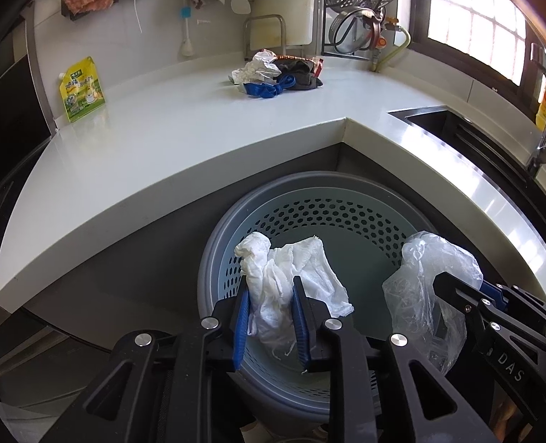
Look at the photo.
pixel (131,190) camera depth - 15.0 cm.
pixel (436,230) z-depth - 20.6 cm.
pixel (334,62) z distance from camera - 52.8 cm.
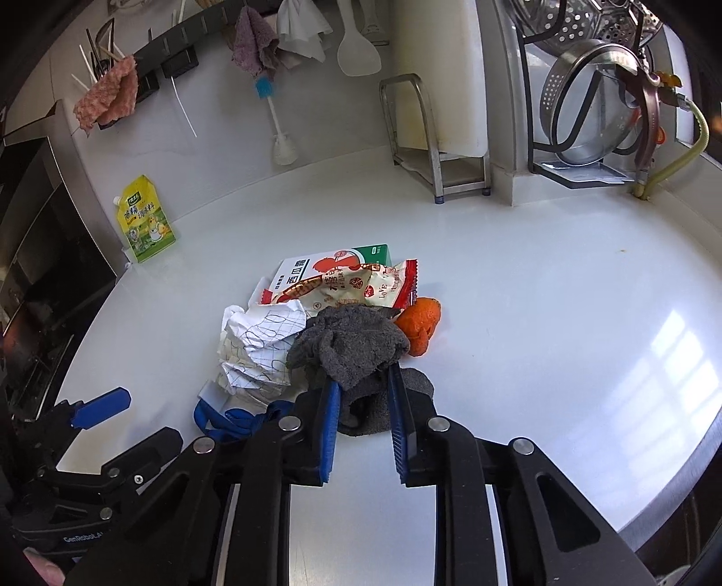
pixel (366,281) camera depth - 18.3 cm.
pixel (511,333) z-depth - 17.1 cm.
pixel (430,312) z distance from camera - 17.3 cm.
